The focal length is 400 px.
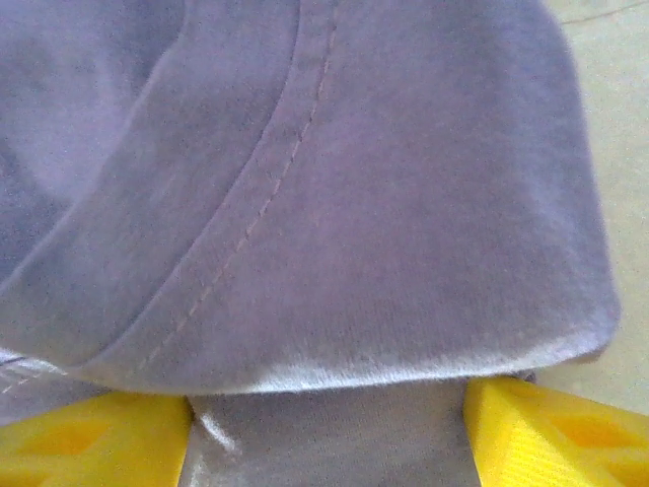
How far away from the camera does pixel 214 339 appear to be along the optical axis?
0.248 ft

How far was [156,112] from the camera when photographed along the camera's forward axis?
3.24 inches

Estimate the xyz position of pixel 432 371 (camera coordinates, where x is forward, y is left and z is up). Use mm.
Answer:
(70, -20, -22)

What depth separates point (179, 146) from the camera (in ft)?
0.270

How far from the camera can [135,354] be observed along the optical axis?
75 millimetres

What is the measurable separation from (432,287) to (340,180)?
0.089ft

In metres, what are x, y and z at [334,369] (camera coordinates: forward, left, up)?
(0.072, -0.003, -0.023)

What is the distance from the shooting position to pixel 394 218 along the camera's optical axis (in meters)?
0.077

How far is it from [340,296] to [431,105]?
0.134 ft

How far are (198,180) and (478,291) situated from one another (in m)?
0.058

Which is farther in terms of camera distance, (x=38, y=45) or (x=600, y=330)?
(x=38, y=45)

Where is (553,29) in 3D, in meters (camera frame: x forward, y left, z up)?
(0.075, -0.044, 0.041)

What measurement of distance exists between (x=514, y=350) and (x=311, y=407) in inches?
1.87

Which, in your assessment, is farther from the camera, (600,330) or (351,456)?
(351,456)

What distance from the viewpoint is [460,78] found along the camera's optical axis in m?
0.075

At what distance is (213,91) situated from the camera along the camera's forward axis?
8.2 centimetres

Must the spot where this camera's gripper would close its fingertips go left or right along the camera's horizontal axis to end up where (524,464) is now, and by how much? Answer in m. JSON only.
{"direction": "right", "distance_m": 0.033}

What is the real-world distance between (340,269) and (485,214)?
0.029 metres

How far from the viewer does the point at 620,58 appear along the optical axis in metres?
0.077

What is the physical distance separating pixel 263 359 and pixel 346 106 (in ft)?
0.171

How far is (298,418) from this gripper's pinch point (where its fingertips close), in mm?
9

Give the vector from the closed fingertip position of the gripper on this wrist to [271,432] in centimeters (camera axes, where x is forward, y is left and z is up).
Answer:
(0.0, 1.3, -0.9)

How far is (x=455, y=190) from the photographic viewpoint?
75 mm
